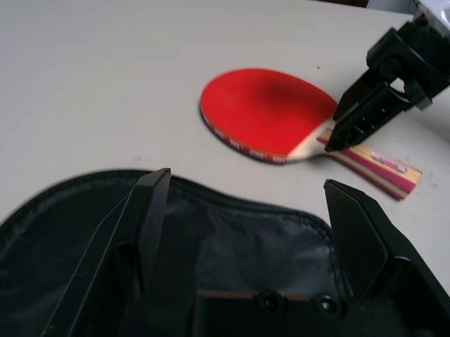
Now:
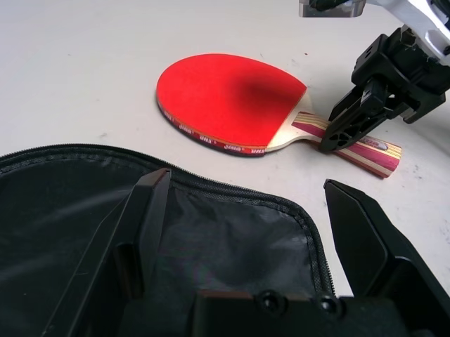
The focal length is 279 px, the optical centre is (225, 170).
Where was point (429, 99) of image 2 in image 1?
moved
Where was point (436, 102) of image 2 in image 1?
moved
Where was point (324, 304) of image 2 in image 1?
on the gripper
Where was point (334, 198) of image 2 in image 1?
on the gripper
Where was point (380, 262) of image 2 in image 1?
on the gripper
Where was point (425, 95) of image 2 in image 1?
moved
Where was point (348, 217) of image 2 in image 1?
on the gripper
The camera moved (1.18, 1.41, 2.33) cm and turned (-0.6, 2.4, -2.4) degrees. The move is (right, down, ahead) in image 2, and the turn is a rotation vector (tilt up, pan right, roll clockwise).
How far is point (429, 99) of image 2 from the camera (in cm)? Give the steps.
In image 1: it moved, so can't triangulate
Depth by eye ~ 20.6 cm
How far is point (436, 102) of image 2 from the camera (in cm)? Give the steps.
In image 1: it moved, so can't triangulate
Depth by eye ~ 20.7 cm
